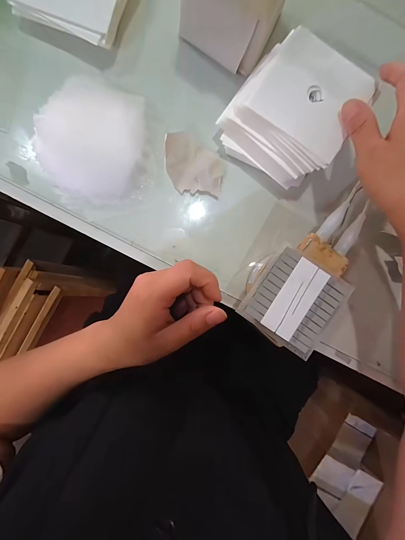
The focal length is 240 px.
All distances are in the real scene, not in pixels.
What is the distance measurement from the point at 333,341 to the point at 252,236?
169 mm

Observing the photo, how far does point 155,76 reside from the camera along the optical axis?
28.5cm

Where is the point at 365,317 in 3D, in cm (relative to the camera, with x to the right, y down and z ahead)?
(20.5, 6.0, 30.1)

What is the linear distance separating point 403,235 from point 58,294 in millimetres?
649

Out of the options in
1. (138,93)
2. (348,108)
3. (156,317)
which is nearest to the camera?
(156,317)

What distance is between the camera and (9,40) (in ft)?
0.881

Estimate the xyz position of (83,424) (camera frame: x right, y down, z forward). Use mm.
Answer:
(-97, 127, 196)

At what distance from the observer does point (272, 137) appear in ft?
0.777

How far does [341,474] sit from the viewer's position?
0.732m

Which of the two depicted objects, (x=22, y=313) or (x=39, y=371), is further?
(x=22, y=313)

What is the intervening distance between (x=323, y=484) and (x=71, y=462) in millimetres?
912

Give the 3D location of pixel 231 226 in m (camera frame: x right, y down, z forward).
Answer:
(0.036, -0.053, 0.292)

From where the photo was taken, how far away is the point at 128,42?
28.1 centimetres

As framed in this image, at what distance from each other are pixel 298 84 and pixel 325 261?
173 mm

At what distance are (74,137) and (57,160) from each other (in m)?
0.031

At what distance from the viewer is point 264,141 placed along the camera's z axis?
24.3 cm

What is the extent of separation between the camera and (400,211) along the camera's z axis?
0.201 m

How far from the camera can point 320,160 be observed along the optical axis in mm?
234

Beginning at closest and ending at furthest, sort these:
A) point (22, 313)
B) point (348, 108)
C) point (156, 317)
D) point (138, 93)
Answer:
1. point (156, 317)
2. point (348, 108)
3. point (138, 93)
4. point (22, 313)

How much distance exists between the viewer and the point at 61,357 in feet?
0.766

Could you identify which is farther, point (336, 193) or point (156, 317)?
point (336, 193)

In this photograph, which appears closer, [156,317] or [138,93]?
[156,317]

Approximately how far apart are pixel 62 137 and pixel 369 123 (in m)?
0.297
